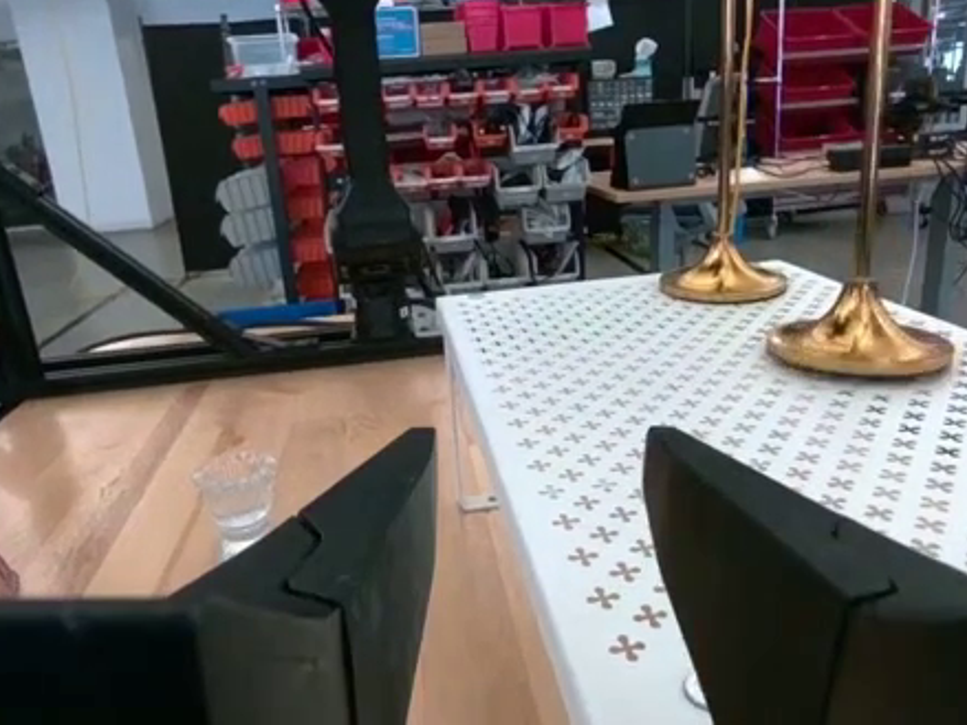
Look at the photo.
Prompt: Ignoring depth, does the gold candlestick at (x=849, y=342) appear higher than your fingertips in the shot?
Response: Yes.

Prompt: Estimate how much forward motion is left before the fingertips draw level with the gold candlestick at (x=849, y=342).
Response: Only counting the approach direction, the gold candlestick at (x=849, y=342) is forward of the fingertip plane by 15.6cm.

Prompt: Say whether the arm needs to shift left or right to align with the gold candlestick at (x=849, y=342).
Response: Relative to the end effector, the gold candlestick at (x=849, y=342) falls on the right.

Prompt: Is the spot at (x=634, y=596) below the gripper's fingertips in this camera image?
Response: Yes.

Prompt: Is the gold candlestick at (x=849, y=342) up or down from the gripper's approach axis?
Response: To aim directly at the gold candlestick at (x=849, y=342), the end effector must shift, in its own frame, down.

